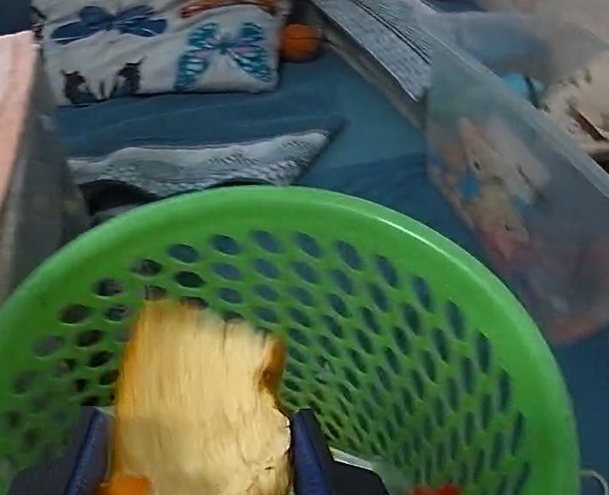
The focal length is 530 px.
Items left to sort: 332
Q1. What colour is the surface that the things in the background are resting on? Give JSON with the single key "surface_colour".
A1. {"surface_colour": "blue"}

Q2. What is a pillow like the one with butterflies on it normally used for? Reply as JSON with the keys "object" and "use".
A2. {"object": "pillow", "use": "resting the head on"}

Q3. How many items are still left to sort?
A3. 332 items

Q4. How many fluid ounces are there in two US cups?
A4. 16 fluid ounces

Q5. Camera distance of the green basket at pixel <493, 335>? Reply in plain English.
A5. Maybe 24.6 centimetres.

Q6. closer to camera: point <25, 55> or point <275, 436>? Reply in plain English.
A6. That would be point <275, 436>.

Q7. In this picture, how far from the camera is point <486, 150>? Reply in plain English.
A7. Maybe 63.4 centimetres.

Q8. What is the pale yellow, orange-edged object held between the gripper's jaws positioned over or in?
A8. The green basket

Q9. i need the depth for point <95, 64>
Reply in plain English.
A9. The camera is 99.2 centimetres from point <95, 64>.

